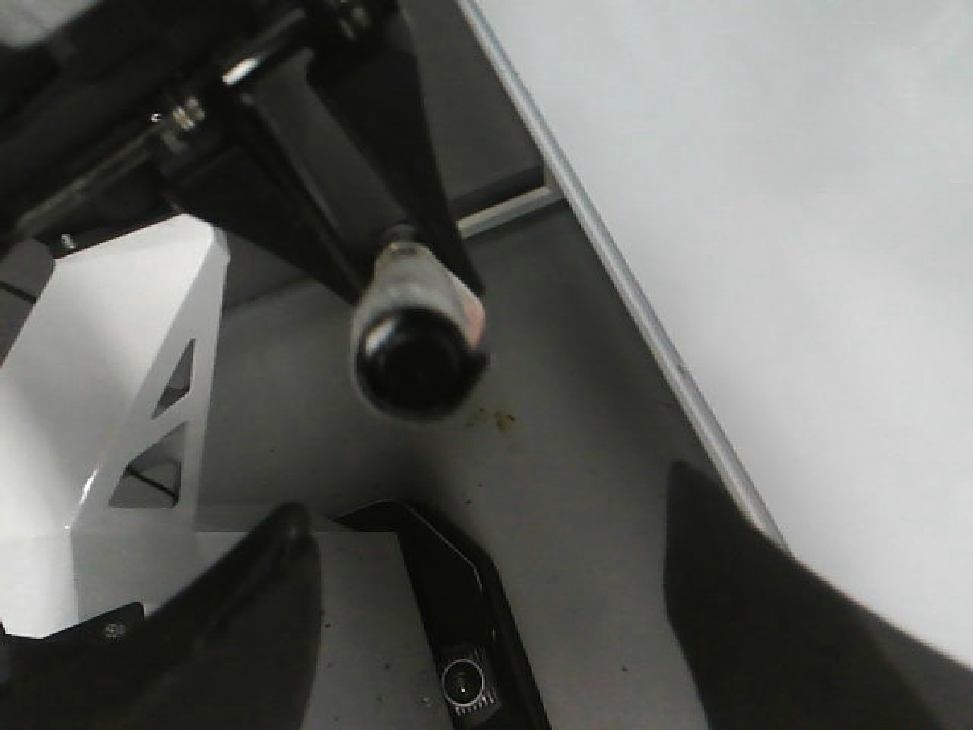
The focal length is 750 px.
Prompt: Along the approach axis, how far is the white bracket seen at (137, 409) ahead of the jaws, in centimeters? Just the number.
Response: 33.0

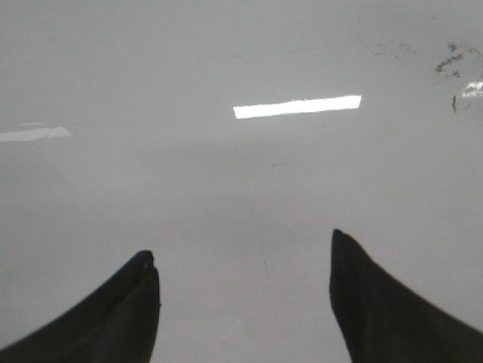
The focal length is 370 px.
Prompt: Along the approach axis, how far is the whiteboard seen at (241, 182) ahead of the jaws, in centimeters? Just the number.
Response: 22.8

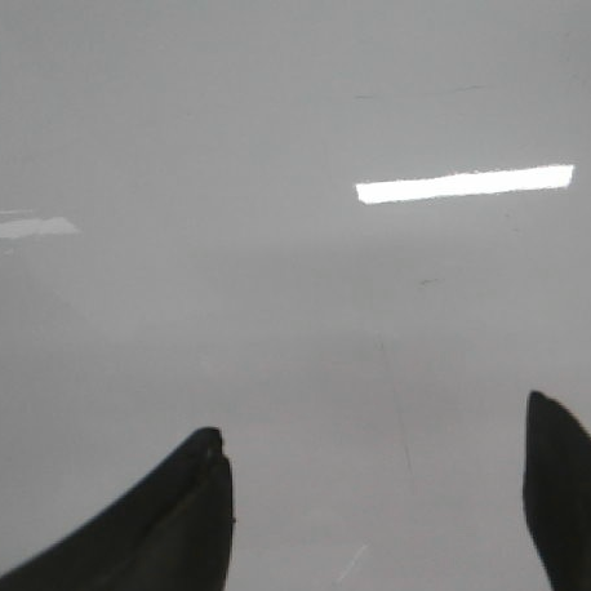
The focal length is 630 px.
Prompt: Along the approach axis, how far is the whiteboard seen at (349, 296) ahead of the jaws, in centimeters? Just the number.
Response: 23.1

